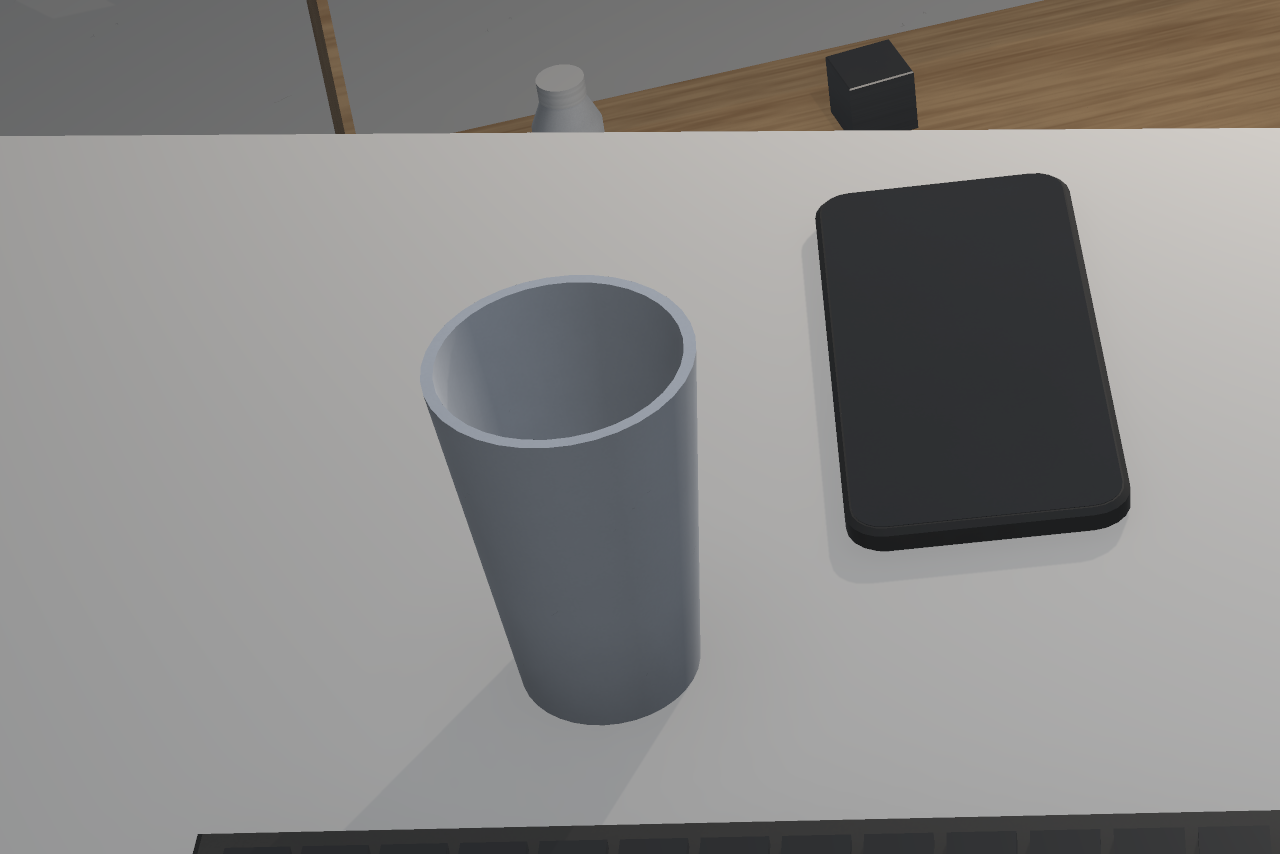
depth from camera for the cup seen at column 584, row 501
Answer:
Approx. 759 millimeters
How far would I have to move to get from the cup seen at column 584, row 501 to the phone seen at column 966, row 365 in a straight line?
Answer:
Approx. 174 millimeters
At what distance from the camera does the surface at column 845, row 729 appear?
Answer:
Approx. 804 millimeters
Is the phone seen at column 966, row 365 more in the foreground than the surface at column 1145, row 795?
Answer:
No
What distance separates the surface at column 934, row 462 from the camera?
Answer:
Approx. 866 millimeters
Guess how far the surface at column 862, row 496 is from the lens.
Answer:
Approx. 859 millimeters
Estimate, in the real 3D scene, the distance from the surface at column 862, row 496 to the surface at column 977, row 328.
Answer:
Approx. 76 millimeters
